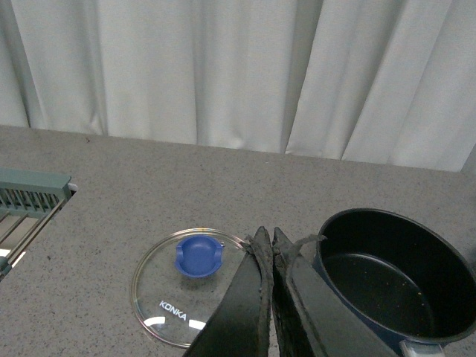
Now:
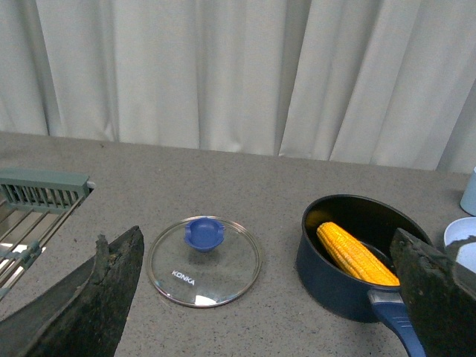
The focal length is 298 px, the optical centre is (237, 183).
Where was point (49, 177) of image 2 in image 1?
[25, 178]
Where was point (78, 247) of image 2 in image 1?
[51, 266]
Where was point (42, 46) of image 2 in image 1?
[14, 25]
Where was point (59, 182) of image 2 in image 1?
[36, 184]
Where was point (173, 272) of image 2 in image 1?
[161, 303]
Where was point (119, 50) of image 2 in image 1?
[104, 32]
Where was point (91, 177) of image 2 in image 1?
[74, 178]
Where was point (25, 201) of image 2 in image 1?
[0, 204]
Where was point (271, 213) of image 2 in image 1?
[278, 224]
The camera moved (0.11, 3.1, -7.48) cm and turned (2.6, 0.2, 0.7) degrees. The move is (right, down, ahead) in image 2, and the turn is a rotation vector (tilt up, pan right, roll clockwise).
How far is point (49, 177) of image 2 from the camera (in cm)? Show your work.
Match in image 1: (25, 178)
Lens distortion: small
With the camera's turn undone = (25, 178) rotated by (-2.6, -0.2, -0.7) degrees = (23, 194)
Shift in x = 23 - 49 = -26 px
Pixels from centre = 23 - 237 = -214 px
Depth = (focal length · move right - pixels from centre · move ahead) / shift = (298 · 0.11 - (-214) · (-7.48)) / (-26) = (32.78 - 1600.72) / (-26) = -1567.94 / (-26) = 60.3 cm
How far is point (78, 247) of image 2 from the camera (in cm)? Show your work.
Match in image 1: (51, 266)
Lens distortion: small
With the camera's turn undone = (51, 266) rotated by (-2.6, -0.2, -0.7) degrees = (48, 283)
Shift in y = 283 - 247 = 36 px
Pixels from centre = 283 - 183 = 100 px
Depth = (focal length · move down - pixels from centre · move ahead) / shift = (298 · 3.1 - 100 · (-7.48)) / 36 = (923.8 - (-748)) / 36 = 1671.8 / 36 = 46.4 cm
